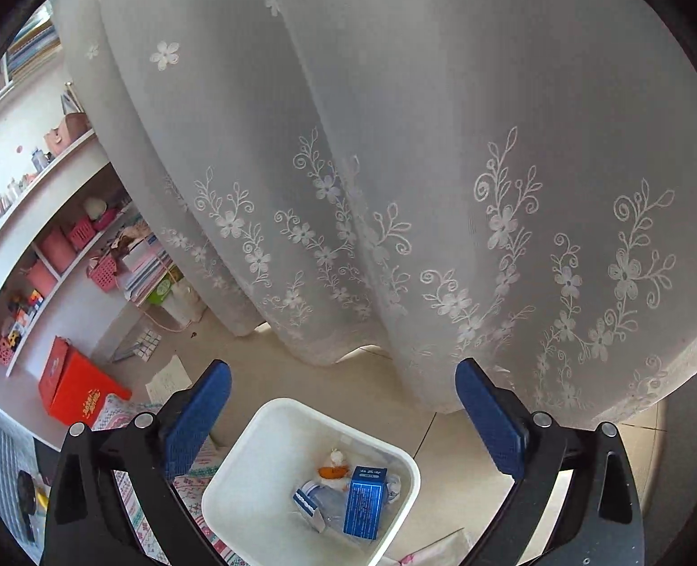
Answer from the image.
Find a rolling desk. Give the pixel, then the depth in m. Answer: I can't find the rolling desk in this picture.
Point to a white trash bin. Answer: (237,496)
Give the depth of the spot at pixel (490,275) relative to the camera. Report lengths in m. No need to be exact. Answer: Maybe 0.23 metres.
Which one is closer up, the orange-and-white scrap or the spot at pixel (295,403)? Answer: The spot at pixel (295,403) is nearer.
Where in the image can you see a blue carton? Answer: (365,502)
